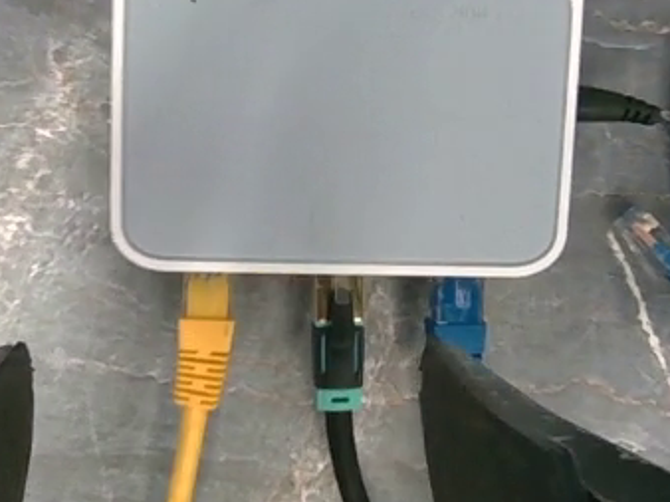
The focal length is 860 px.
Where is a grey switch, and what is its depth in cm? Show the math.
Pixel: (343, 110)
Edges: (112, 110), (574, 117)
Span in pixels = sqrt((574 - 112)**2 + (117 - 110)**2) = 462 px
Physical span ~ 10.3 cm
Distance from the camera = focal length * physical span / span in pixels = 860 * 10.3 / 462 = 19.2 cm
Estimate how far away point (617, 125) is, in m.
0.219
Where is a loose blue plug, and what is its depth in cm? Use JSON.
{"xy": [655, 251], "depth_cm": 22.3}
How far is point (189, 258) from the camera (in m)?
0.193
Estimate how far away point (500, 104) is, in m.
0.190
